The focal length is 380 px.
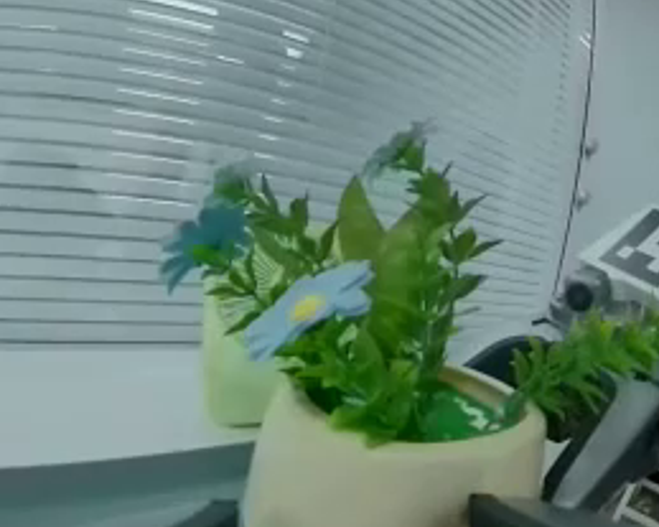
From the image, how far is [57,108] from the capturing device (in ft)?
0.990

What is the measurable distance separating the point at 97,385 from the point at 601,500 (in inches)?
14.02

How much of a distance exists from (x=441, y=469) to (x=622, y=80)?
0.885 meters

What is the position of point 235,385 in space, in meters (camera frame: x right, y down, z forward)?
(-0.064, 0.081, 0.245)

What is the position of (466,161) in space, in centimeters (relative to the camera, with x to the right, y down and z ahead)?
(18.0, -13.9, 49.0)

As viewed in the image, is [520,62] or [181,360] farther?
[520,62]

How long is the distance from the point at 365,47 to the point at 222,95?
0.558ft

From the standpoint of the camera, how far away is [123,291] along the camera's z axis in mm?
349

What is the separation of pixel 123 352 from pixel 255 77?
30.2 centimetres

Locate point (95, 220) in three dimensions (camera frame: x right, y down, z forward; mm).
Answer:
(-216, -45, 332)

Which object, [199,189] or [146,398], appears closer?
[146,398]

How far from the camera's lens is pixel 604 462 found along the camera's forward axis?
0.125m

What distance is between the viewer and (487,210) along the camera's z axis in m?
0.516

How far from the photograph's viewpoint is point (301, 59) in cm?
38.8

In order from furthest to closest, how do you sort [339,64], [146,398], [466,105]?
1. [466,105]
2. [339,64]
3. [146,398]

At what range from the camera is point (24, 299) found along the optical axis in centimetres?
31.0

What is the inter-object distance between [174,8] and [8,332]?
34.0 cm

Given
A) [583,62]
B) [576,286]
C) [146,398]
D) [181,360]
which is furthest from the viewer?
[583,62]

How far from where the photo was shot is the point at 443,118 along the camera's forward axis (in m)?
0.466

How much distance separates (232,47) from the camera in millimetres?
359

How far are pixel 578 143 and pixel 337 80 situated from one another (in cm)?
45.7

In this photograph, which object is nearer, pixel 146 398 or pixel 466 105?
pixel 146 398

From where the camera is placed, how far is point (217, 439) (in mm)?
230
